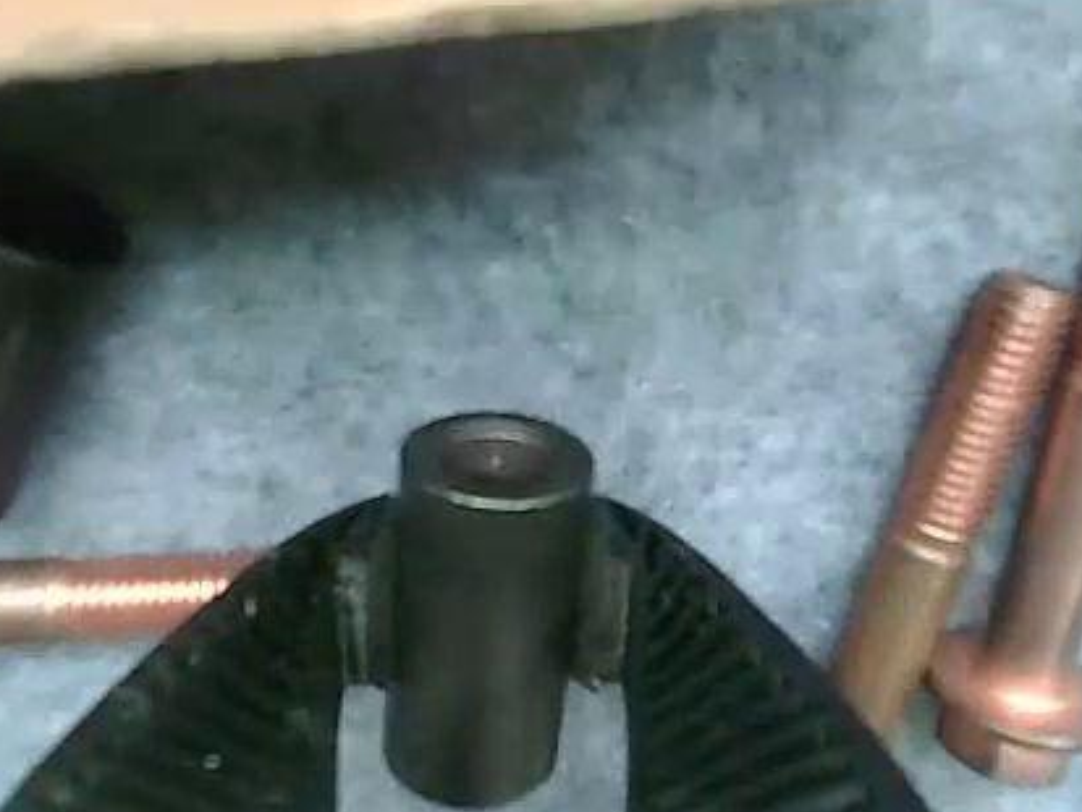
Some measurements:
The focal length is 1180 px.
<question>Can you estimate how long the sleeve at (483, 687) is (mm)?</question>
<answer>40 millimetres</answer>
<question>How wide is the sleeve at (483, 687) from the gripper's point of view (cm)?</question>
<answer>2.2 centimetres</answer>
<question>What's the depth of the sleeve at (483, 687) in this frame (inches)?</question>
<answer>4.4 inches</answer>
